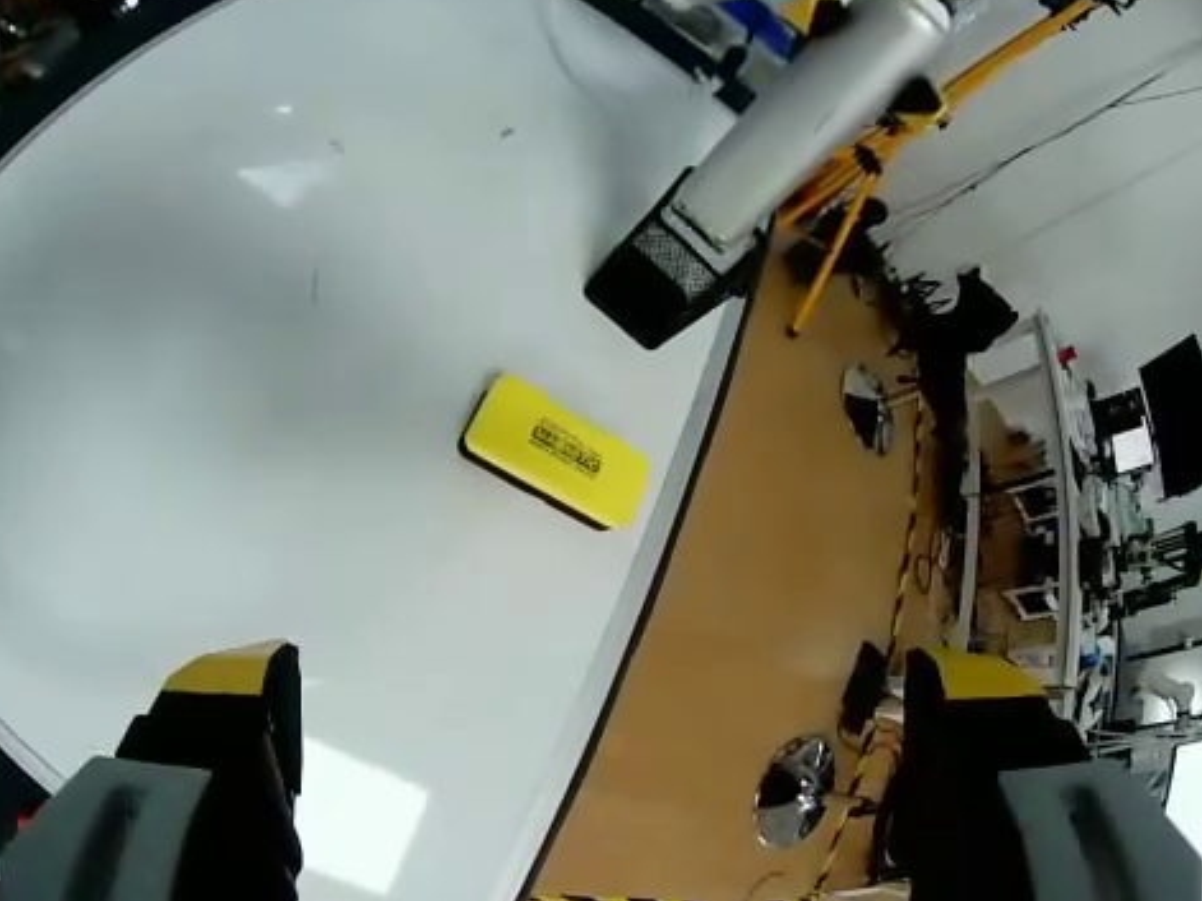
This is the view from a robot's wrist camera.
How wide does the hand have to open to take the yellow eraser at (x=524, y=437)?
Answer:
About 0.050 metres across.
Work out how far the yellow eraser at (x=524, y=437) is from the camera's viewpoint.
Answer:
0.300 metres or so.
What is the real-world size of the yellow eraser at (x=524, y=437) at its longest?
Answer:
0.110 metres end to end.
